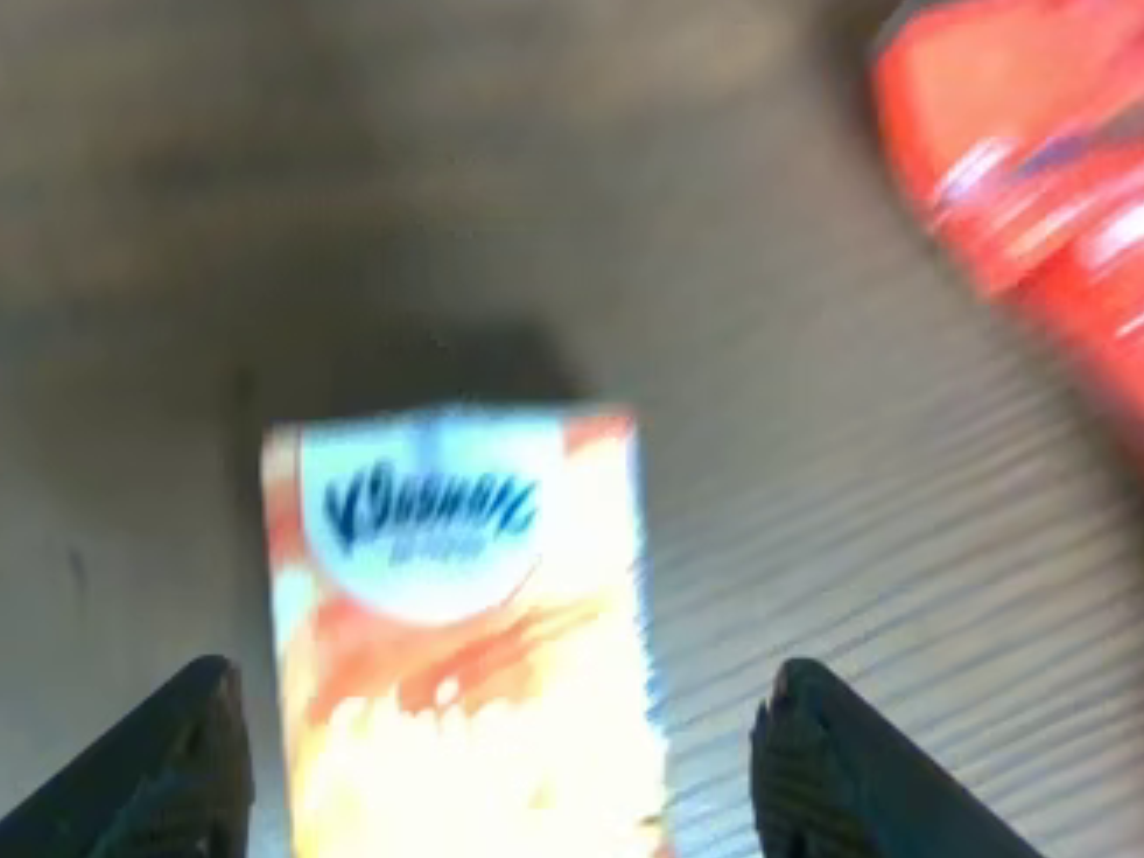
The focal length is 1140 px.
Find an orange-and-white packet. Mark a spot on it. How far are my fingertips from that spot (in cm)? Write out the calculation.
Where the fingertips would meet: at (483, 722), depth ~ 9.5 cm
Orange-and-white packet: at (474, 740), depth ~ 14.6 cm
Ahead = object depth - fingertip depth = 14.6 - 9.5 = 5.1 cm
Right of the fingertips ~ -0.2 cm
Down from the fingertips ~ 2.0 cm
Straight-line distance = sqrt(ahead**2 + right**2 + down**2) = sqrt(5.1**2 + (-0.2)**2 + 2.0**2) = 5.5 cm
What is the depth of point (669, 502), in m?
0.186
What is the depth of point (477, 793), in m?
0.145
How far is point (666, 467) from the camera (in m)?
0.187
